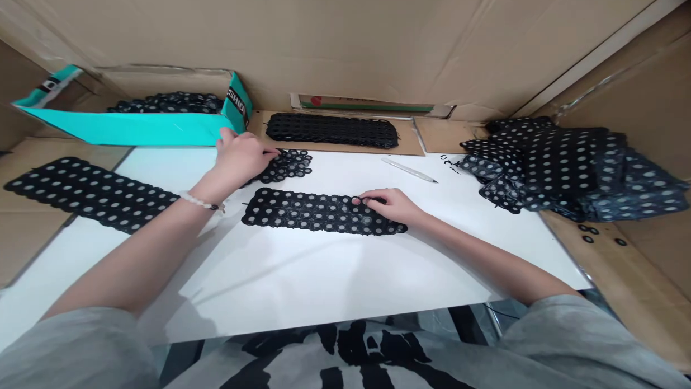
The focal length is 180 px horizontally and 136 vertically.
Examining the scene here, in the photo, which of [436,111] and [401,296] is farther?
[436,111]

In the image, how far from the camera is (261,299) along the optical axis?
25.7cm

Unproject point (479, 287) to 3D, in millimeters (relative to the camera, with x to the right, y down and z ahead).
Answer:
(219, 202, 295)

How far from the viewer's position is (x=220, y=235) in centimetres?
30.6

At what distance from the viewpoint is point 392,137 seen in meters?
0.440

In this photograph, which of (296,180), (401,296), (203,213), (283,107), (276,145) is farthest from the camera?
(283,107)

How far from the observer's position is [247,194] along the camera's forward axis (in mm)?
349

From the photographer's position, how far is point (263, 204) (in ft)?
1.110

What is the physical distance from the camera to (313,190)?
1.203 ft

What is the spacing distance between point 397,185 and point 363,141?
0.160 m

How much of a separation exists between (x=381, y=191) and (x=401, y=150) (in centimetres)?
21.3

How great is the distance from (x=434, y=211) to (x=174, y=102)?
0.613 metres

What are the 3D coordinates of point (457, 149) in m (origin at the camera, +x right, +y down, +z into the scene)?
(0.309, -0.164, 0.483)

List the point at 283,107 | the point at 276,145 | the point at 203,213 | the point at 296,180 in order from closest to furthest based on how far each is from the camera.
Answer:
the point at 203,213 → the point at 296,180 → the point at 276,145 → the point at 283,107

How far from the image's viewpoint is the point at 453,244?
27.7cm

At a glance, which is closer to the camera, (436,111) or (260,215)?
(260,215)

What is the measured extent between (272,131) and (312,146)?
0.101 m

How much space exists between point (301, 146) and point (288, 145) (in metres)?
0.028

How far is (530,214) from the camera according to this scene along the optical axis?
15.33 inches

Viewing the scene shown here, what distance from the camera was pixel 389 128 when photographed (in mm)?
452

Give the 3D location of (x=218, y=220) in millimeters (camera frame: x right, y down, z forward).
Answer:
(-218, 59, 318)

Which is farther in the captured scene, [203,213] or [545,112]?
[545,112]

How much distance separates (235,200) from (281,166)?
12.3cm
